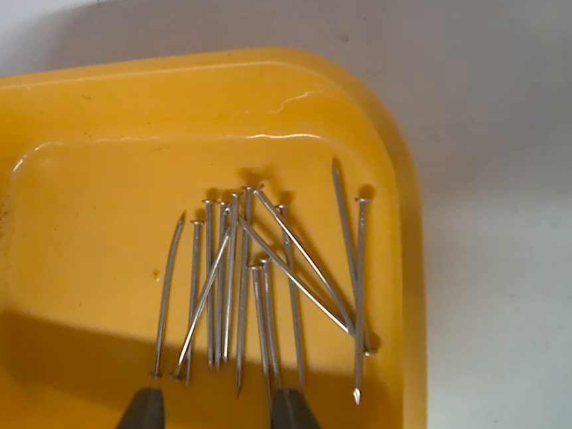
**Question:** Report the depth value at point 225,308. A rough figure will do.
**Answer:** 211mm.

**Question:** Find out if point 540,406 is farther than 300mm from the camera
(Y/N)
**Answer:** N.

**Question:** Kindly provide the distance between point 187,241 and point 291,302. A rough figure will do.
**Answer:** 57mm.

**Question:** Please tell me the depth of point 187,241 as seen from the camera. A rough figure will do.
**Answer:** 216mm.

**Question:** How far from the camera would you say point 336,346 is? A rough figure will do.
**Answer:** 198mm.

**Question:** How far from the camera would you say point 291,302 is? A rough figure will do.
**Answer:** 202mm.

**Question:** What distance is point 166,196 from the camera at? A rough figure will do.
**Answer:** 220mm.

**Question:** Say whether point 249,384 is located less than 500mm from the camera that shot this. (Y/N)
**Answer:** Y.

